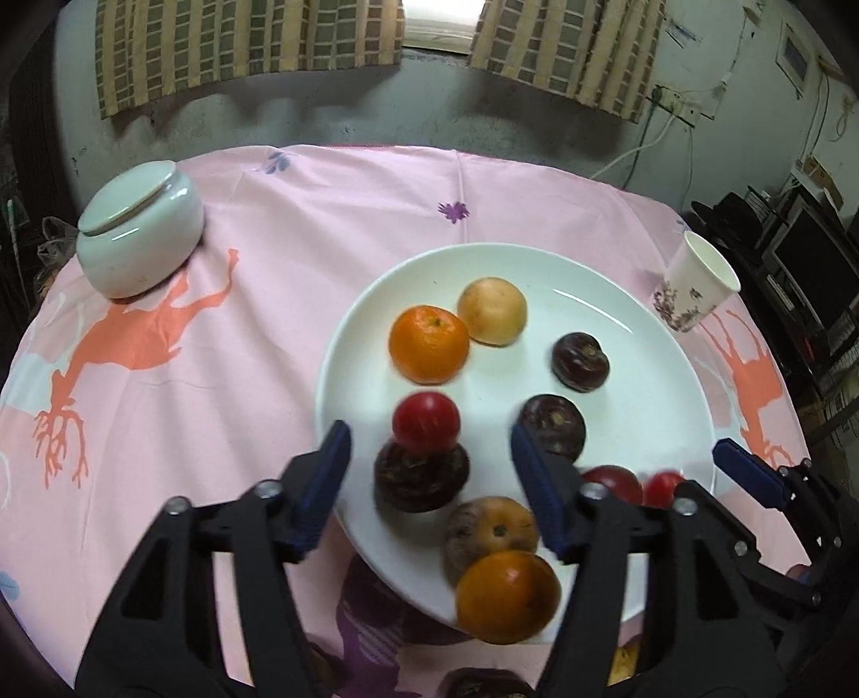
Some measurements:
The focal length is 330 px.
Operator: Who is nearer to the camera, the red fruit @ (x=426, y=422) or the paper cup?
Robot: The red fruit.
Operator: The dark fruit @ (x=420, y=478) is how far from the camera? A rough figure will do.
Robot: 134 millimeters.
Operator: With the gripper opened to 20 millimeters, will the yellow fruit @ (x=492, y=310) fit between the fingers? (yes/no)
Robot: No.
Operator: So how far is the white plate @ (x=617, y=301) from the red fruit @ (x=426, y=422)? A rough figure will do.
Robot: 193 millimeters.
Operator: How much distance separates the camera from the pink tablecloth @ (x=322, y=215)? A rough figure will do.
Robot: 268 millimeters.
